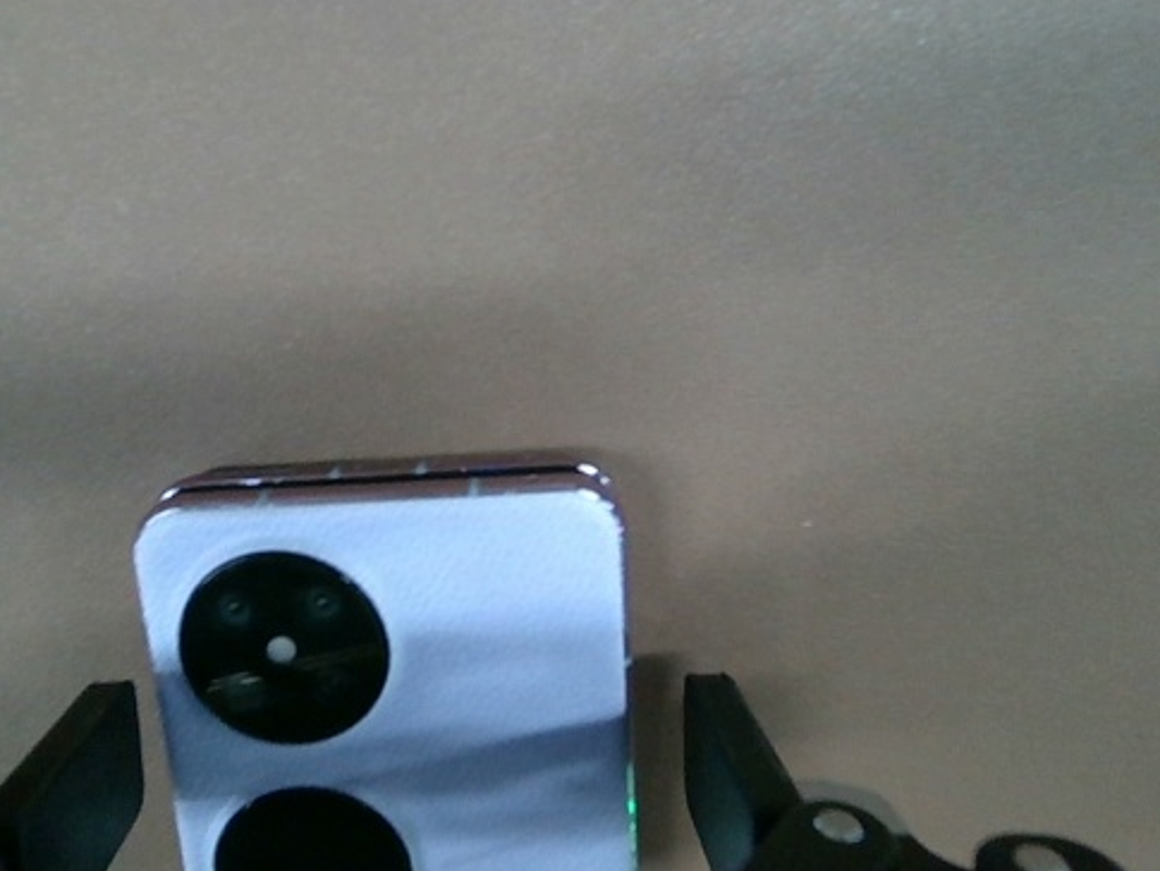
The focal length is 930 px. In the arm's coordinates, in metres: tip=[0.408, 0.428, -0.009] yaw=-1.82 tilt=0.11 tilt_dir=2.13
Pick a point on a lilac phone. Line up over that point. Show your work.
Lilac phone: at (386, 699)
Spot straight below the gripper: (413, 695)
Offset right in the image ≈ -0.001 m
Offset up in the image ≈ 0.015 m
Image right, in the arm's axes = (cos(yaw), sin(yaw)) = (cos(-1.82), sin(-1.82)) = (-0.247, -0.969)
Image up, in the arm's axes = (-sin(yaw), cos(yaw)) = (0.969, -0.247)
Move = offset right × image right + offset up × image up = -0.001 × (-0.247, -0.969) + 0.015 × (0.969, -0.247) = (0.015, -0.003) m
Target = tip + move = (0.408, 0.428) + (0.015, -0.003) = (0.423, 0.425) m
Length of the move = √(0.015² + (-0.003)²) = 0.015 m
Lined up before the move (within 0.02 m)? 0.015 < 0.02, so yes
